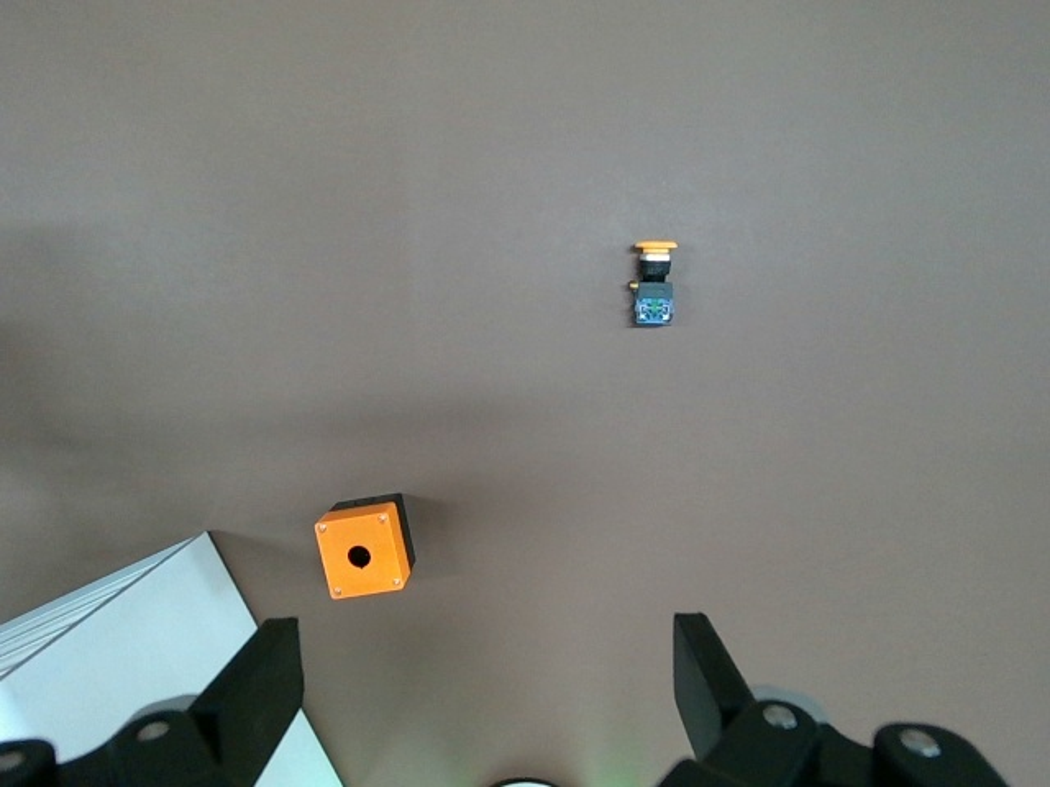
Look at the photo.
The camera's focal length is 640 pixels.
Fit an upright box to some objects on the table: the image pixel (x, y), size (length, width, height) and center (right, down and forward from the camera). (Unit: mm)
- orange box: [365, 545]; [85, 80, 62]; [-151, 144, 627] mm

